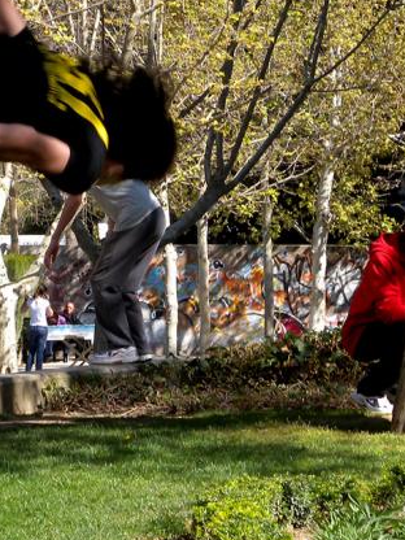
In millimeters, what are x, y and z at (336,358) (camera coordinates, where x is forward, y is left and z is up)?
(15423, -1249, -827)

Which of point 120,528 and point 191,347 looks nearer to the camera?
point 120,528

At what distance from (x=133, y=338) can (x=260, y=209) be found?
82.1 feet

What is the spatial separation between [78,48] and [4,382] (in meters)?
3.36

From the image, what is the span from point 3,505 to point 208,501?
1.70 m

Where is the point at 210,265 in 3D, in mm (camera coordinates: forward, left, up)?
(37473, -190, 106)

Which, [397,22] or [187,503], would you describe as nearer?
[187,503]

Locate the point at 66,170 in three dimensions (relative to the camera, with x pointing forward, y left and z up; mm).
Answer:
(4057, 336, 246)

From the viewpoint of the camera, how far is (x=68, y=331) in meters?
23.7

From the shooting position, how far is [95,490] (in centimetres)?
1053

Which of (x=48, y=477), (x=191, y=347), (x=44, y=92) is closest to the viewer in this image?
(x=44, y=92)

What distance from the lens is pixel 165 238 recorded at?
7402mm

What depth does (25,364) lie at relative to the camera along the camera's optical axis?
2342 cm

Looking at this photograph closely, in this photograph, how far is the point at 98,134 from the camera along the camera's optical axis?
4.16m

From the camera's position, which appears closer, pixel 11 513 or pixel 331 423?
pixel 11 513

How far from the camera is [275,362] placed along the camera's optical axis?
50.7 feet

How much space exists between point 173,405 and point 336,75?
501 inches

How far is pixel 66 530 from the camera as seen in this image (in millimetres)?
9537

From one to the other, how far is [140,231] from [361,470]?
13.1 ft

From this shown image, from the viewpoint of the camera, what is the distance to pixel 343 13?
22.6m

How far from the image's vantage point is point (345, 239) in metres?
40.2

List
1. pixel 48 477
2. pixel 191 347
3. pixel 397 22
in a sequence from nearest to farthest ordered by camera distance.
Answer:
pixel 48 477, pixel 397 22, pixel 191 347

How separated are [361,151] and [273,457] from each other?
1936cm
